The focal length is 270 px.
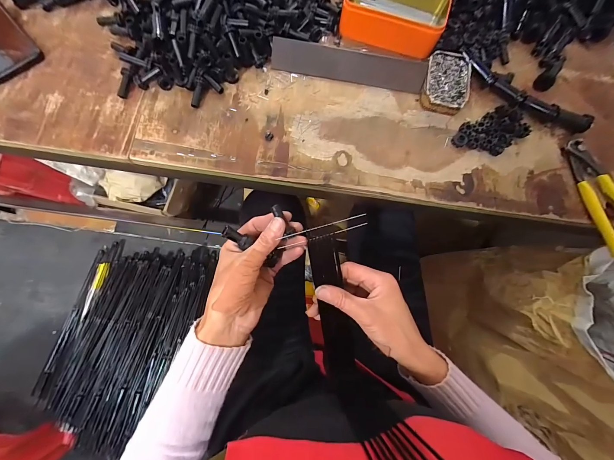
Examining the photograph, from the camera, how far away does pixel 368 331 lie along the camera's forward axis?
0.931 ft

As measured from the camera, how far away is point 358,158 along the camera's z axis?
0.37 m

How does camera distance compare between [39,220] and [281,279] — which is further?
[39,220]

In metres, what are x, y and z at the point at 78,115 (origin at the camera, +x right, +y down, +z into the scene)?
(-0.299, -0.150, 0.355)

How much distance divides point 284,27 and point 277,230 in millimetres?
303

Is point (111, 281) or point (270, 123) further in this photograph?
point (111, 281)

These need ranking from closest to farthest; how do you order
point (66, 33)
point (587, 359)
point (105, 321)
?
point (587, 359) → point (66, 33) → point (105, 321)

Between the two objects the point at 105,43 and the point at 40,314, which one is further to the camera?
the point at 40,314

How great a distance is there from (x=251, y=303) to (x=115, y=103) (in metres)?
0.33

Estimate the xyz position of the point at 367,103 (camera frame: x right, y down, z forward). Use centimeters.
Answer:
(8.7, -18.2, 38.9)

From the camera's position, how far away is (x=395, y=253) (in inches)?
16.76

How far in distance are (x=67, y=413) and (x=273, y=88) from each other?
1094 mm

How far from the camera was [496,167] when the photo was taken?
37.6 cm

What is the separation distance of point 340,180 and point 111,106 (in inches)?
12.70

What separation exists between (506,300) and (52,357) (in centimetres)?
134.8

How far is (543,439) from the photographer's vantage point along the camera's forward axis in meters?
0.43

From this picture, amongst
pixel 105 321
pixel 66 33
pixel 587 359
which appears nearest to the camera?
pixel 587 359

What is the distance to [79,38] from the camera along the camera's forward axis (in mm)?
377

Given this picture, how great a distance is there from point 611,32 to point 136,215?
115.6 centimetres

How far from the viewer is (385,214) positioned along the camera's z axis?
428 millimetres

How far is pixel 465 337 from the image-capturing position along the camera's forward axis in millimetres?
551

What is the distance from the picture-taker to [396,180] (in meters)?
0.37

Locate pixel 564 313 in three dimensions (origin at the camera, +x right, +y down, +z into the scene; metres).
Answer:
(0.370, 0.120, 0.389)
